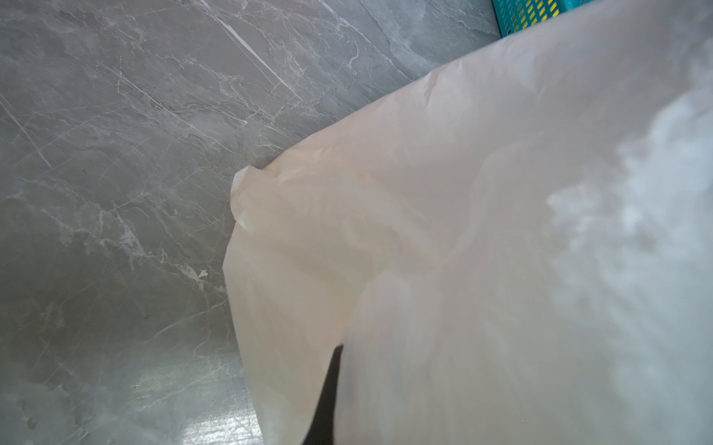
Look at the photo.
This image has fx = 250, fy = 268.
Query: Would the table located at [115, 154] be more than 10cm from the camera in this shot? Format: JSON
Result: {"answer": true}
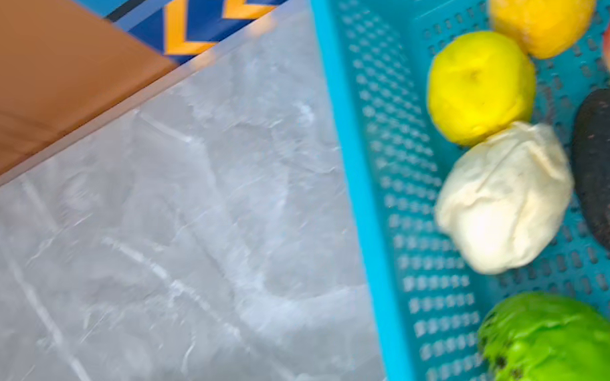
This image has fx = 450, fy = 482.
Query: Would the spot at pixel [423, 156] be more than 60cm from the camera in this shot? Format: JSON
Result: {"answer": false}
